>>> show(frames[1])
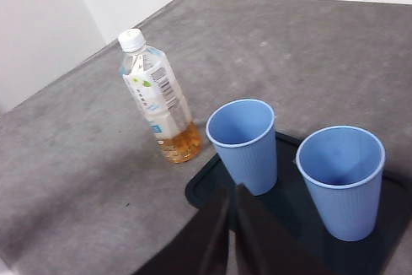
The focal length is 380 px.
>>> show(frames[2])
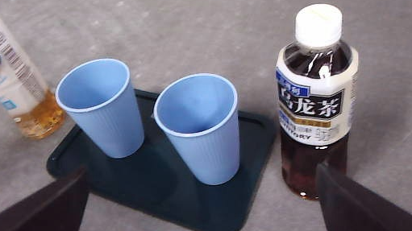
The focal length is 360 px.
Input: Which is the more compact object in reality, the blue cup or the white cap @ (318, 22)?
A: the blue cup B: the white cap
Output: B
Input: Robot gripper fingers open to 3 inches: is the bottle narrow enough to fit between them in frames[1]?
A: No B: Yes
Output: B
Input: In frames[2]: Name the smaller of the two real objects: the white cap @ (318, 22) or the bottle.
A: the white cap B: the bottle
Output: A
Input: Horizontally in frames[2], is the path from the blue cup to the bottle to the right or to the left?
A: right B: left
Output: A
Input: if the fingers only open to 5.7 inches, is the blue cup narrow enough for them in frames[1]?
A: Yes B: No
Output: A
